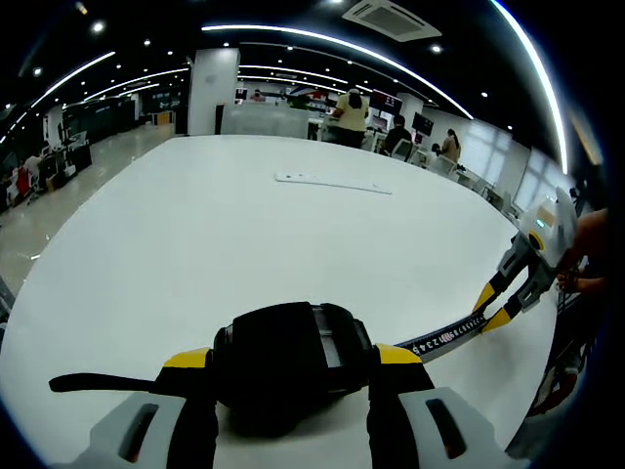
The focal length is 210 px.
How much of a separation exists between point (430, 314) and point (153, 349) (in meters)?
0.282

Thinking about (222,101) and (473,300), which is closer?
(473,300)

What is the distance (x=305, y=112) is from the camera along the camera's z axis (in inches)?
38.64

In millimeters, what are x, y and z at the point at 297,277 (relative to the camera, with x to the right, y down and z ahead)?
(-6, 32, 217)

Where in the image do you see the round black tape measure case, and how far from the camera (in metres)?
(294,364), 0.066 metres

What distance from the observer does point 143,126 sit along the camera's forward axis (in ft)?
11.818

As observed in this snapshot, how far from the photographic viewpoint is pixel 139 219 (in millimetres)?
243

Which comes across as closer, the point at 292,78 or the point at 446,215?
the point at 446,215

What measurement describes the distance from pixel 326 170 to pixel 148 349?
1.794 ft

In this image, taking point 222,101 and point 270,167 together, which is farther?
point 222,101

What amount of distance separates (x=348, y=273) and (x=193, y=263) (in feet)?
0.571

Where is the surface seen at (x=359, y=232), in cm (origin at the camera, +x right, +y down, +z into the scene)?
(8.8, -2.3, 31.2)

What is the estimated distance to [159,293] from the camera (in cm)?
16.3

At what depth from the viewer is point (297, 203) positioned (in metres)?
0.348

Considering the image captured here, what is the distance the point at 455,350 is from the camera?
0.162 metres

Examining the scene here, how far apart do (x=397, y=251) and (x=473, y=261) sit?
0.689 ft

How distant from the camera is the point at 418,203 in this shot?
49.6cm

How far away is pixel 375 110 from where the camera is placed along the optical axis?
370.4cm
